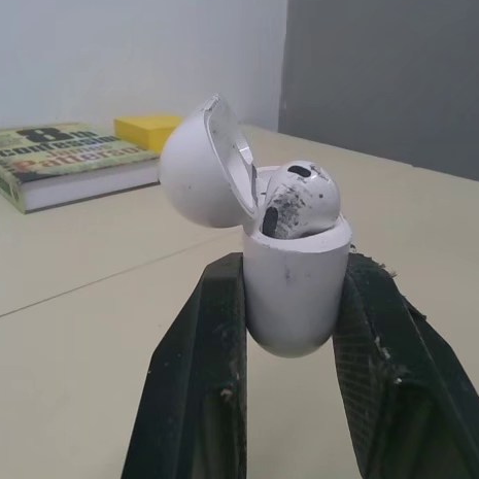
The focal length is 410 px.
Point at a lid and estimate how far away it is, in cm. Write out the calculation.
Position in the image: (206, 160)
Opposite edges: (184, 121), (234, 226)
Apparent size = sqrt((234 - 184)**2 + (226 - 121)**2) = 116 px
Physical size ~ 2.0 cm
Depth = focal length * physical size / apparent size = 410 * 2.0 / 116 = 7.1 cm
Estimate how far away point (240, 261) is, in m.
0.082
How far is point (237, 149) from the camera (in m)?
0.076
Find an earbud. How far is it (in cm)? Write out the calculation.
Position in the image: (302, 198)
Opposite edges: (297, 237), (309, 162)
Apparent size = sqrt((309 - 297)**2 + (237 - 162)**2) = 76 px
Physical size ~ 1.4 cm
Depth = focal length * physical size / apparent size = 410 * 1.4 / 76 = 7.6 cm
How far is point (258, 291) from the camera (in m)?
0.075
